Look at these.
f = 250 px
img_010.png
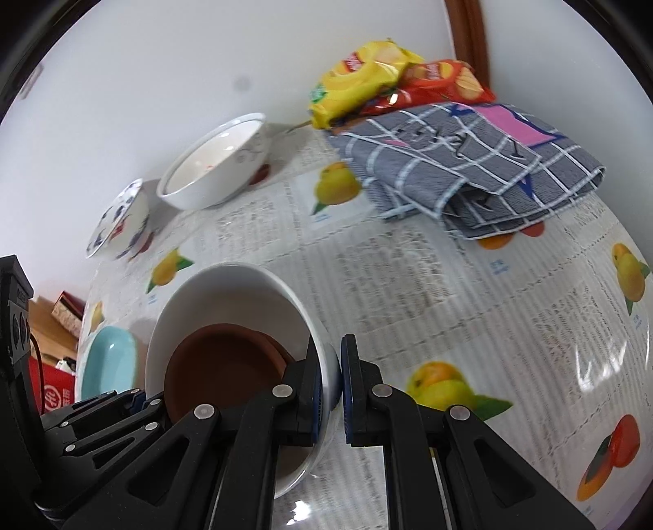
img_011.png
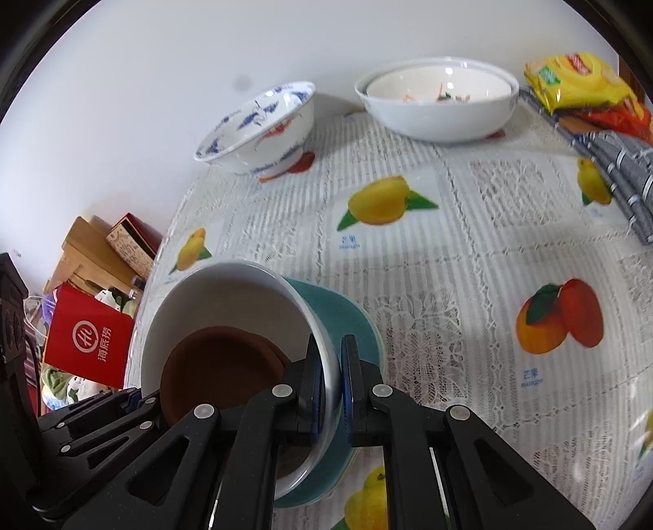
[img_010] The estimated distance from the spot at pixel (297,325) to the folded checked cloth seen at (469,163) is 20.5 centimetres.
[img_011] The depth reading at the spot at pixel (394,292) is 17.2 centimetres.
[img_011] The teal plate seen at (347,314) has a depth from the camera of 13.6 centimetres.
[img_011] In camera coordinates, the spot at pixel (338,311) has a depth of 13.8 centimetres.
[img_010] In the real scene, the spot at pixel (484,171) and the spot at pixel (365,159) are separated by 11.0 centimetres, point to point.
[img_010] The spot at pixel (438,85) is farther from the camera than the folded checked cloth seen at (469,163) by 5.3 centimetres.
